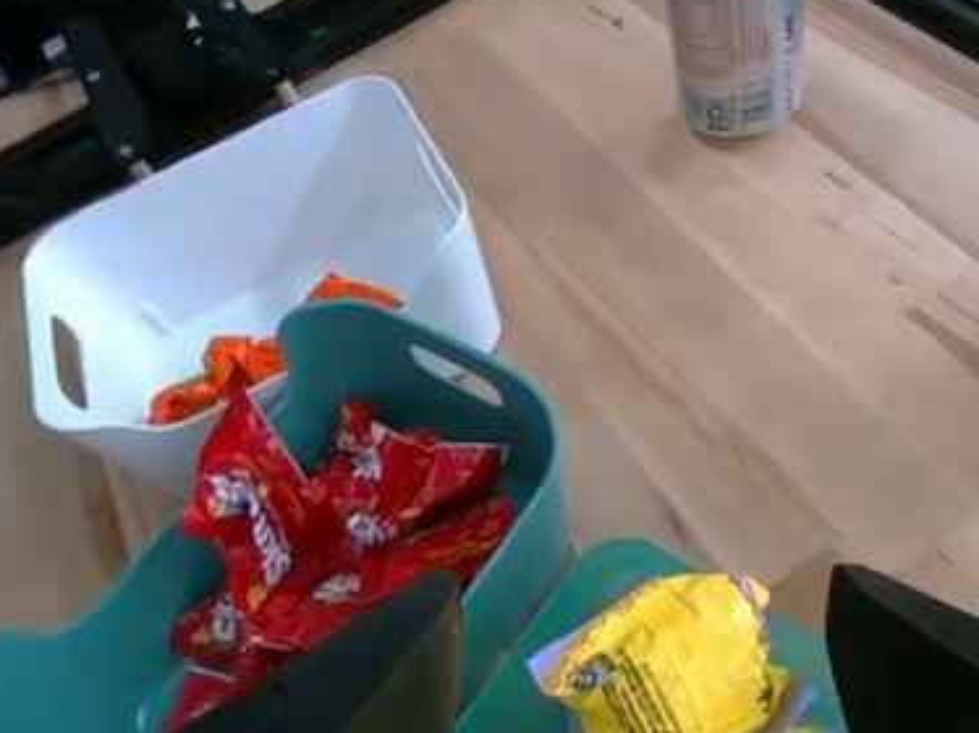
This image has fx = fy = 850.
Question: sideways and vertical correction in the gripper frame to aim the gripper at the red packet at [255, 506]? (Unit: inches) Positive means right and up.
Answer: (-5.2, -2.9)

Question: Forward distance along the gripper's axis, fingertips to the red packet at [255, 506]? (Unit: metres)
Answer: 0.197

